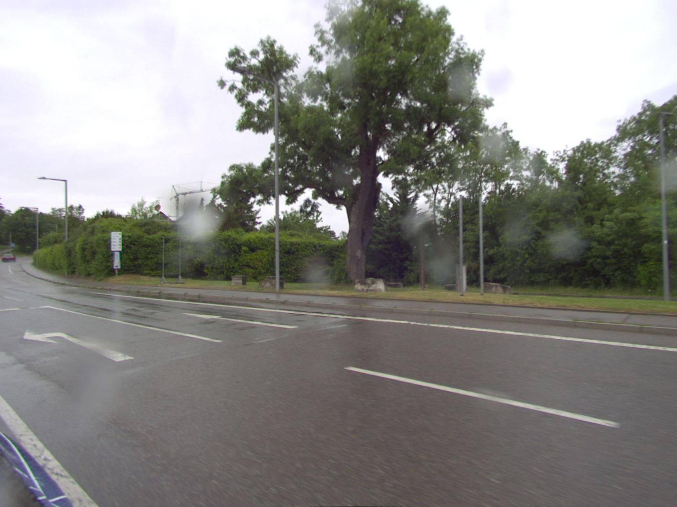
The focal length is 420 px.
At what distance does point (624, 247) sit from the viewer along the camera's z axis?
20.6 m

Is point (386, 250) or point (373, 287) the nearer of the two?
point (373, 287)

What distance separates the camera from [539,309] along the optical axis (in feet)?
31.7

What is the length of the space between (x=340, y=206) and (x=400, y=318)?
1285cm

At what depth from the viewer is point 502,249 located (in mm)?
28133

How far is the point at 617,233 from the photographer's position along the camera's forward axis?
21.0 m

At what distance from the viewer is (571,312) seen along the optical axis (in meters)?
9.07

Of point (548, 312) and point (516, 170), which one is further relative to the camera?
point (516, 170)

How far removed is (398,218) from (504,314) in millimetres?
32532

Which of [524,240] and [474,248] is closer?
[524,240]

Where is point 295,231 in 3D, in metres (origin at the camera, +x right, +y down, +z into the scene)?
(-4.60, -2.31, 45.56)

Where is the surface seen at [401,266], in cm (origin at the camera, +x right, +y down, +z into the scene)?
(629, 124, 4170)

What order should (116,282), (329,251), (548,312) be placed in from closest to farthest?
(548,312)
(116,282)
(329,251)

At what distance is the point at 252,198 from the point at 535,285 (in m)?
19.7

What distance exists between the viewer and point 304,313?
1118cm

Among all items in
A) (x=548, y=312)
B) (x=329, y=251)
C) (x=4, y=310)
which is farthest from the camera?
(x=329, y=251)

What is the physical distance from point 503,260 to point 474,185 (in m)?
9.76

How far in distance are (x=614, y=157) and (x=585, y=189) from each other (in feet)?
59.7

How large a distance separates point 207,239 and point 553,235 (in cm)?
2321

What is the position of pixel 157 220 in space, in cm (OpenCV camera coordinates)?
(-1467, -259, 3508)

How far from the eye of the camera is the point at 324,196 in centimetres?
2083

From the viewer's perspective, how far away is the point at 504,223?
102 ft

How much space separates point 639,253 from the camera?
801 inches
